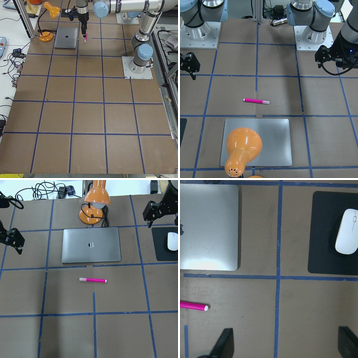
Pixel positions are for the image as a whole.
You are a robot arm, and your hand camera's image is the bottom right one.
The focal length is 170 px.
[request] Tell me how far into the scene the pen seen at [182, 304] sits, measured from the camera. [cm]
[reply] About 45.8 centimetres.
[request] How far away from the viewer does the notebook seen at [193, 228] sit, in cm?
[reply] About 44.2 centimetres.
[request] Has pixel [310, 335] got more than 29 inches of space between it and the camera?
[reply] No.
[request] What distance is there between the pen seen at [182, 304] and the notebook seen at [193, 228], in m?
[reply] About 0.200 metres.
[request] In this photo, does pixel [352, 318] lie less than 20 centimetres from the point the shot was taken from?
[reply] No.
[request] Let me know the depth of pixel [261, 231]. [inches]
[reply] About 17.5 inches.
